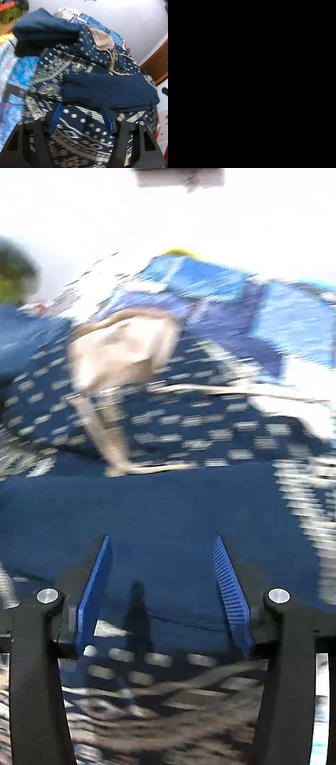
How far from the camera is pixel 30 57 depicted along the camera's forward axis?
0.226 meters

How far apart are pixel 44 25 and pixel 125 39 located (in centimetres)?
171.7

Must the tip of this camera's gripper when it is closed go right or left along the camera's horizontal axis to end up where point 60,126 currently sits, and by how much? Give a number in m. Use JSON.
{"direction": "left", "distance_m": 0.038}

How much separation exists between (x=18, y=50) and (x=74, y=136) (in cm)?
31.4

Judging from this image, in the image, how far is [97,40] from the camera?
248 mm

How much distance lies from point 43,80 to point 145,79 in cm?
35.4

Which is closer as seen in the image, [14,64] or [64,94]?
[64,94]

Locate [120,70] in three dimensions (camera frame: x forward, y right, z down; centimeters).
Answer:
(25.9, 12.9, -4.9)

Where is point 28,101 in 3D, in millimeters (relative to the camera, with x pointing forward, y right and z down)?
(140, -122, 39)

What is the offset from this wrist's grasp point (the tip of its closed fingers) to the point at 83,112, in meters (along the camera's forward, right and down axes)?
(0.022, 0.004, 0.023)

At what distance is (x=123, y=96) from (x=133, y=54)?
2038 mm

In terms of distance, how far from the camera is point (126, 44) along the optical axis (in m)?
1.424

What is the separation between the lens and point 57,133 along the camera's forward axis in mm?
117

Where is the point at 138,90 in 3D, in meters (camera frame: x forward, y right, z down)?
(0.203, 0.169, 0.020)

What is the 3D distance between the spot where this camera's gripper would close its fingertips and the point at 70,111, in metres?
0.034

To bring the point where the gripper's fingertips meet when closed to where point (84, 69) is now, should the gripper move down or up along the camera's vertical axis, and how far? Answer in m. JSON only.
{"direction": "up", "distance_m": 0.074}

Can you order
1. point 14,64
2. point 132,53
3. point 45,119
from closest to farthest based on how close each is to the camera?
point 45,119 < point 14,64 < point 132,53

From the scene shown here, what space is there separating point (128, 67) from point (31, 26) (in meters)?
0.367

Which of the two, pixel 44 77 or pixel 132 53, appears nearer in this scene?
pixel 44 77

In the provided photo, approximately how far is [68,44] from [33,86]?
0.186m

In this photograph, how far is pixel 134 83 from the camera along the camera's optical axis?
0.214 metres

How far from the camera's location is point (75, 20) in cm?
42.0

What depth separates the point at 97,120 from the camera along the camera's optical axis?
15.0cm

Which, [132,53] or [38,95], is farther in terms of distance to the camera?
[132,53]

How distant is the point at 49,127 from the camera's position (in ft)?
0.204

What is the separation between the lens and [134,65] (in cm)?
28.4

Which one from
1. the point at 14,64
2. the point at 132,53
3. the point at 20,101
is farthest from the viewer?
the point at 132,53
